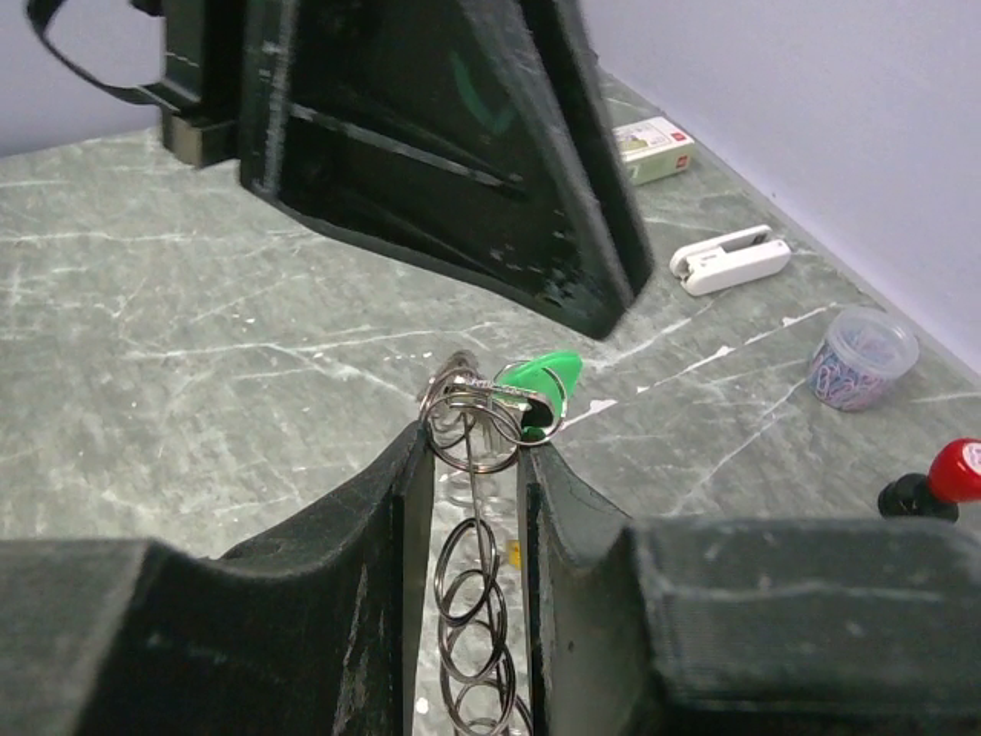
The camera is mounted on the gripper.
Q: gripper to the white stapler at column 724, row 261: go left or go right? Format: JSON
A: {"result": "right"}
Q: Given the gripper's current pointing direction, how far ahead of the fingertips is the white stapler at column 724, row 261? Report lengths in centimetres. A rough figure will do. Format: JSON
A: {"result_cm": 31}
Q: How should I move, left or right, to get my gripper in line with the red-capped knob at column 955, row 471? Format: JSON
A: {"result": "right"}
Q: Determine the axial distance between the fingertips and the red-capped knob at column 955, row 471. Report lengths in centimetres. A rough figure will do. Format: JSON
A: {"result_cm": 9}
